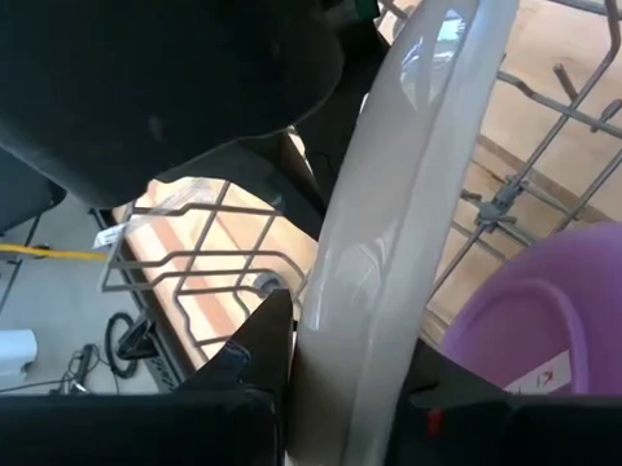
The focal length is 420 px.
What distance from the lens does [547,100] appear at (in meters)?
0.26

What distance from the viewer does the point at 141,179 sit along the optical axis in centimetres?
5.9

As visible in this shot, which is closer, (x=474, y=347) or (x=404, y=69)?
(x=404, y=69)

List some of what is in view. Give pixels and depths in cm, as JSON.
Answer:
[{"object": "purple plate", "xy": [564, 311], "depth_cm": 15.2}]

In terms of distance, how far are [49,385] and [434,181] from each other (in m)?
2.89

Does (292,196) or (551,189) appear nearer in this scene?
(292,196)

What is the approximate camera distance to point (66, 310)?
90.50 inches

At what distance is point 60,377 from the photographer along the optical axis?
2.27m

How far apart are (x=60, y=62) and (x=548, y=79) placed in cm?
31.2

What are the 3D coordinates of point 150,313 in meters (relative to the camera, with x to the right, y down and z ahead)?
(-0.193, 0.098, 0.491)

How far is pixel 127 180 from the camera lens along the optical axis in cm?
5.8

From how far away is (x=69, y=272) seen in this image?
232.0cm

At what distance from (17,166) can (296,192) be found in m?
0.08

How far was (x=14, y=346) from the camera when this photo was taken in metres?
2.40

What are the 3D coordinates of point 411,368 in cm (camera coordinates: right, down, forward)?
(1.6, 2.1, 6.7)

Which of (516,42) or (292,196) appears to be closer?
(292,196)

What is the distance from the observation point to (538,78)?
0.29 meters
